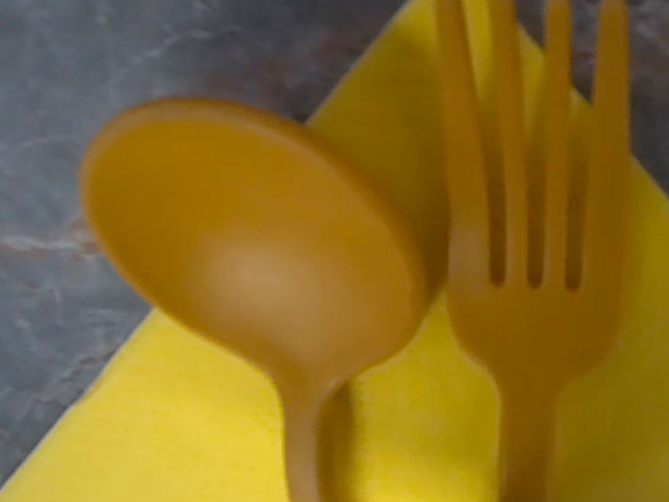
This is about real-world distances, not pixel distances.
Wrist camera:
The direct distance between the spot at pixel (660,315) and the spot at pixel (566,302) works out to 14 mm.
The distance from the camera to the spot at pixel (495,352) is 79 mm.
The spot at pixel (566,302) is at a depth of 74 mm.
